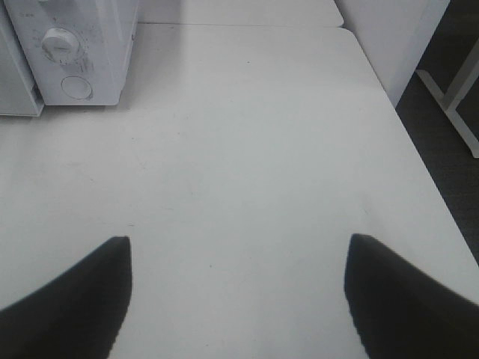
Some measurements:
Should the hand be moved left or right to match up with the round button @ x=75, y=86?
left
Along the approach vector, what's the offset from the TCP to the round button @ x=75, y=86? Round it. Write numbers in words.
thirty-eight centimetres
